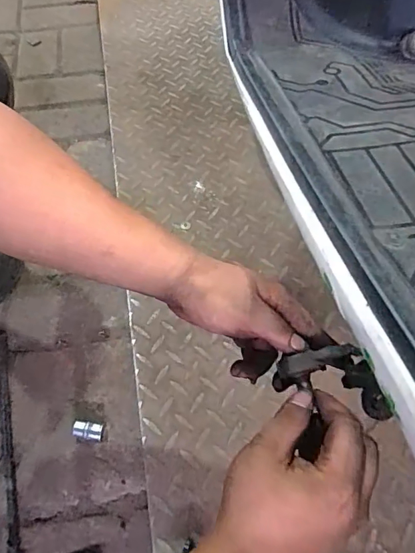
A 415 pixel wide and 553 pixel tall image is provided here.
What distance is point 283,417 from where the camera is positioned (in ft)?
1.142

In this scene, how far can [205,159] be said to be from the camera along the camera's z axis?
2.821 feet

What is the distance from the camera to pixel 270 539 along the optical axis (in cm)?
31.2

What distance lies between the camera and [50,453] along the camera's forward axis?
0.602 m

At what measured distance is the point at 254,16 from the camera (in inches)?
18.58

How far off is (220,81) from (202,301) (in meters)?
0.749

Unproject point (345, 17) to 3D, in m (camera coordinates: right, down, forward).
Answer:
(0.144, -0.273, 0.472)

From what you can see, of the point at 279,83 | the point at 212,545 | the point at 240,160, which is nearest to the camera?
the point at 212,545

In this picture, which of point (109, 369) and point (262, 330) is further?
point (109, 369)

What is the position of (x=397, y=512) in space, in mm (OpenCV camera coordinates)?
(221, 274, 605)

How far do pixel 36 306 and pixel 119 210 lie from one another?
38.9 cm

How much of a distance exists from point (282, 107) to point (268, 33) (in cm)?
13.4

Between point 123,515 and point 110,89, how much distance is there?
794 mm

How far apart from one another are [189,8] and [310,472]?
1.144 metres

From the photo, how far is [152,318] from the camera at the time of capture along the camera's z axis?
695 mm

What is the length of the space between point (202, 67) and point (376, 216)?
0.809 meters

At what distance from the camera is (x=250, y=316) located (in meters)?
0.361

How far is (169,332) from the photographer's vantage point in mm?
688

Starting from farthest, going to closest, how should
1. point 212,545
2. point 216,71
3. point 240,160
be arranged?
1. point 216,71
2. point 240,160
3. point 212,545

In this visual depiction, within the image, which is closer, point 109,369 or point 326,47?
point 326,47

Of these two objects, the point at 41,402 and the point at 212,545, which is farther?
the point at 41,402

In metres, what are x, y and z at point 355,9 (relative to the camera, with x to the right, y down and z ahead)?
(0.152, -0.277, 0.464)

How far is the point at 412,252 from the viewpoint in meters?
0.299
